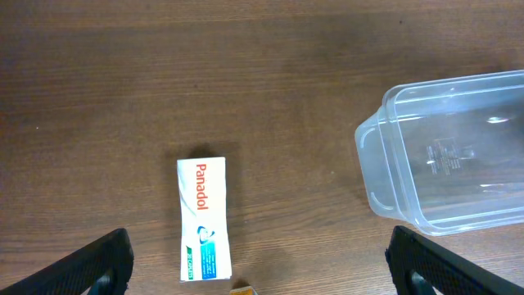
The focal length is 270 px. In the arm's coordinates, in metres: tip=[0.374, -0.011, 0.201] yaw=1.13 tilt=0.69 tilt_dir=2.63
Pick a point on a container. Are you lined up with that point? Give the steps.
Container: at (439, 139)
Going straight down, the gripper lands at: (249, 220)
Gap right in the picture ≈ 0.239 m
Gap up in the picture ≈ 0.101 m
Picture right, in the arm's axes = (cos(yaw), sin(yaw)) = (cos(1.13), sin(1.13)) = (0.427, 0.904)
Picture up, in the arm's axes = (-sin(yaw), cos(yaw)) = (-0.904, 0.427)
Move = gap right × picture right + gap up × picture up = 0.239 × (0.427, 0.904) + 0.101 × (-0.904, 0.427) = (0.011, 0.259) m
New position = tip + move = (0.374, -0.011) + (0.011, 0.259) = (0.385, 0.248) m
Distance to move = √(0.011² + 0.259²) = 0.259 m
Lined up (within 0.02 m)? 0.259 ≥ 0.02, so no
